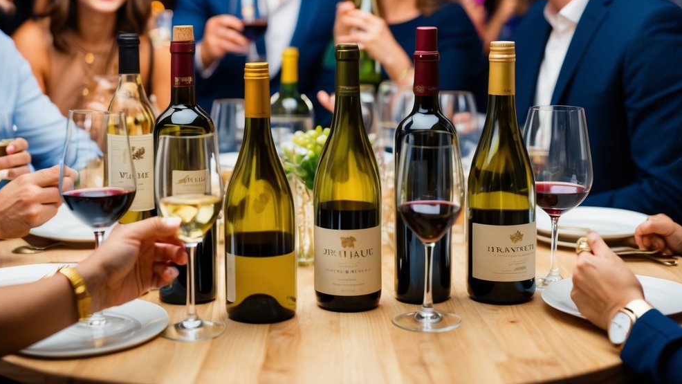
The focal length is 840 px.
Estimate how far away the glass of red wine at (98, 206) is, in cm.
123.7
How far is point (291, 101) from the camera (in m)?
2.438
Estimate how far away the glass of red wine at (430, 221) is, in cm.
116.0
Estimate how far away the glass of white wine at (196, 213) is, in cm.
115.1
